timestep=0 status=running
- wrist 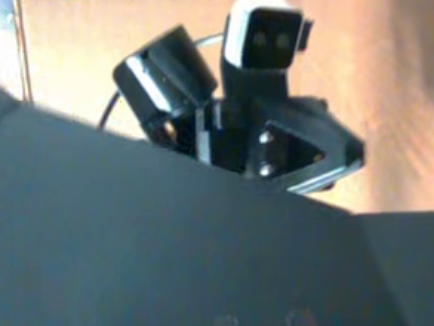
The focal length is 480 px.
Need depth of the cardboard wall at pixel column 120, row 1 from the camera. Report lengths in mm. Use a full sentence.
From the lens, the cardboard wall at pixel column 120, row 1 is about 946 mm away.
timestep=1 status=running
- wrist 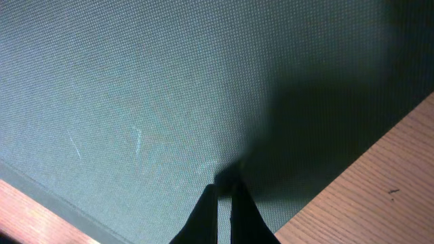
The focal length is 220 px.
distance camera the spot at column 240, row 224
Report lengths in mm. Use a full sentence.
The spot at column 240, row 224 sits 66 mm from the camera.
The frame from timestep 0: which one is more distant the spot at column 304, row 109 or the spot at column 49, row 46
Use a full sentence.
Of the spot at column 304, row 109 and the spot at column 49, row 46, the camera is farther from the spot at column 49, row 46.
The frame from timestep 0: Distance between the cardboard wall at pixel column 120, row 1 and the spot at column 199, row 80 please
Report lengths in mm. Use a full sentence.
The actual distance between the cardboard wall at pixel column 120, row 1 and the spot at column 199, row 80 is close to 639 mm.
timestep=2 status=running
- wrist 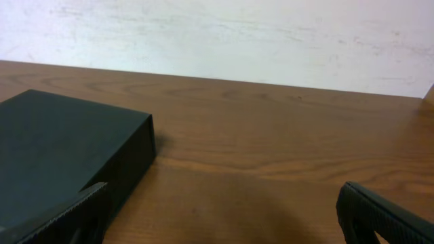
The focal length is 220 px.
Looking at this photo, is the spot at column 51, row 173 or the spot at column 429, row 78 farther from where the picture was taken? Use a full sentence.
Of the spot at column 51, row 173 and the spot at column 429, row 78, the more distant from the viewpoint is the spot at column 429, row 78.
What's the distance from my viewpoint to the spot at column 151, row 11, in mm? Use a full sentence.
The distance from the camera to the spot at column 151, row 11 is 525 mm.
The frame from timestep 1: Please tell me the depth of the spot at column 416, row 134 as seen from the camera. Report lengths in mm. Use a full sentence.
From the look of it, the spot at column 416, row 134 is 153 mm from the camera.
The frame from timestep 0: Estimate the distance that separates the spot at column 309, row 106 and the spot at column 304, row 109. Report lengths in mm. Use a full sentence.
The spot at column 309, row 106 and the spot at column 304, row 109 sit about 10 mm from each other.
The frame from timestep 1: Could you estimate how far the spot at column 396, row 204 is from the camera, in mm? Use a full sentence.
The camera is separated from the spot at column 396, row 204 by 172 mm.
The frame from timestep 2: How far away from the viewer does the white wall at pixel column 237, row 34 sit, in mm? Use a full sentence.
From where the picture was taken, the white wall at pixel column 237, row 34 is about 540 mm away.
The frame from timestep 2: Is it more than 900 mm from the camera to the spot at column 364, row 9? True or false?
false
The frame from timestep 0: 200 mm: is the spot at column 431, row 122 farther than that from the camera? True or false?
true
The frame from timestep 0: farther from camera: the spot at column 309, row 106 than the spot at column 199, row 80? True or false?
false
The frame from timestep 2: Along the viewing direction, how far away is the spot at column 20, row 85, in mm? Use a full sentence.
The camera is separated from the spot at column 20, row 85 by 505 mm.
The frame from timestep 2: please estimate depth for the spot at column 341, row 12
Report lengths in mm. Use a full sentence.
The image puts the spot at column 341, row 12 at a depth of 503 mm.
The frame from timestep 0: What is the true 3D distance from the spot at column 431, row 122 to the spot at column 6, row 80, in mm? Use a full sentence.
Between the spot at column 431, row 122 and the spot at column 6, row 80, the distance is 913 mm.
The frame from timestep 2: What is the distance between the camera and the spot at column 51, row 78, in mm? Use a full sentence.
The spot at column 51, row 78 has a depth from the camera of 546 mm.
